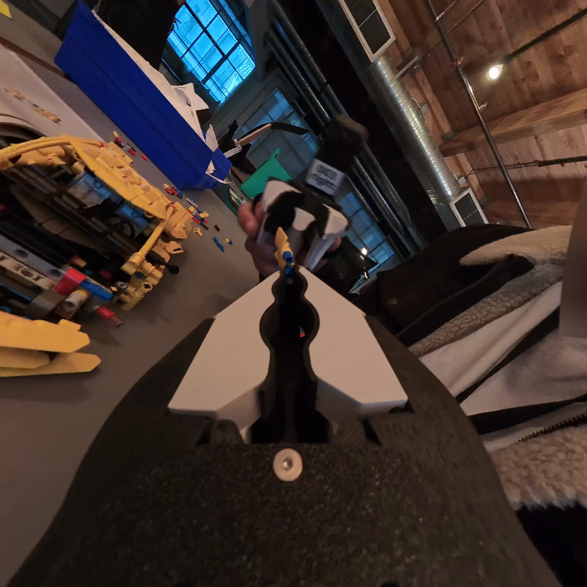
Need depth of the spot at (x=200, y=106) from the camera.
Estimated at 59.6cm.
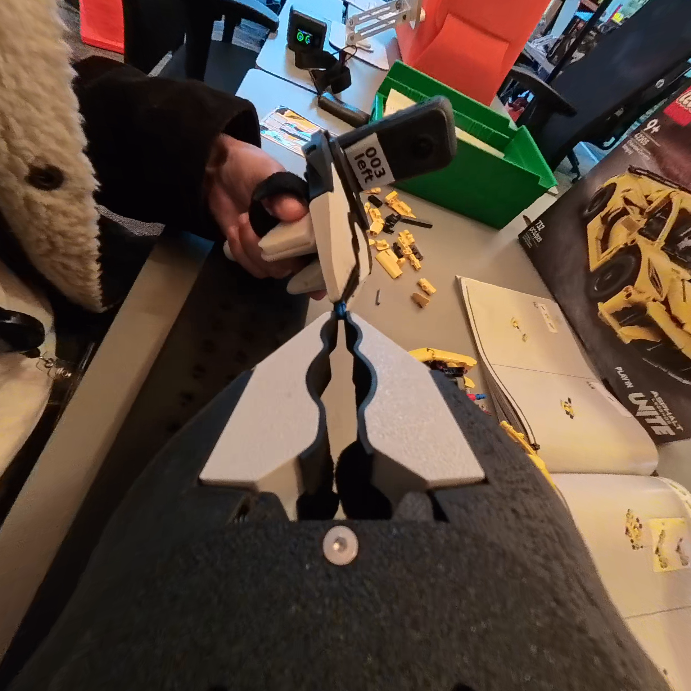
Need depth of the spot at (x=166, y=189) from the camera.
Estimated at 24.2cm.
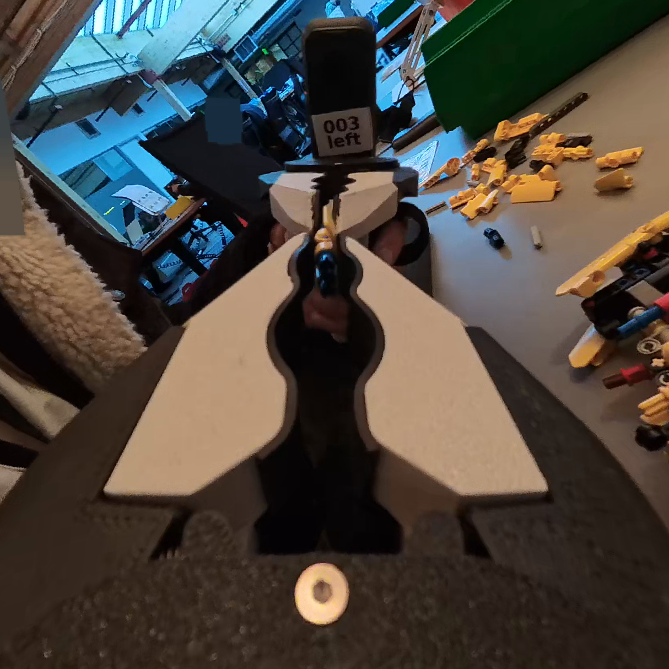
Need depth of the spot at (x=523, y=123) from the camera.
Estimated at 41.9cm.
